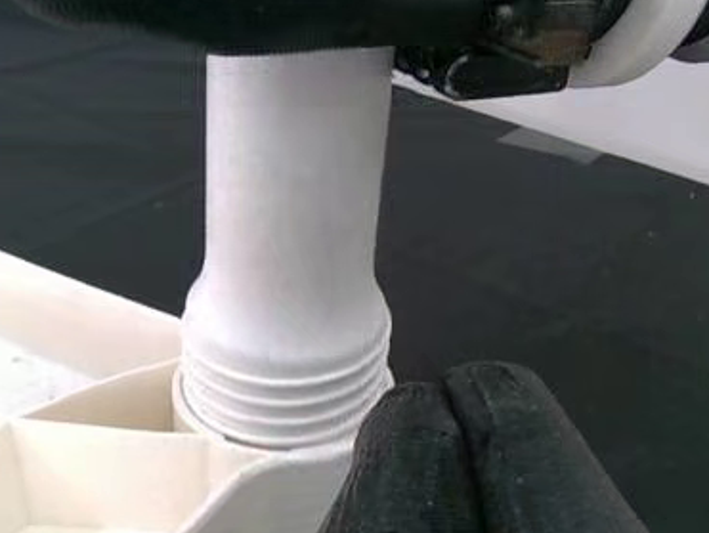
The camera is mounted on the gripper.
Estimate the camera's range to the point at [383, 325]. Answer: Around 20.3 centimeters.
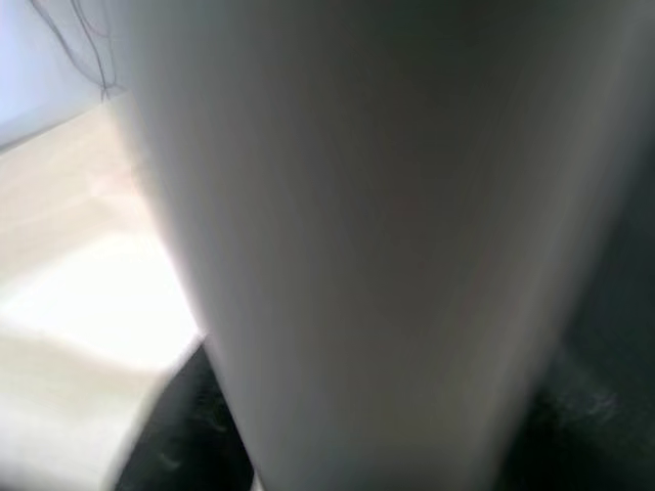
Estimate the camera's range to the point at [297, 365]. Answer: Around 5.8 centimeters.
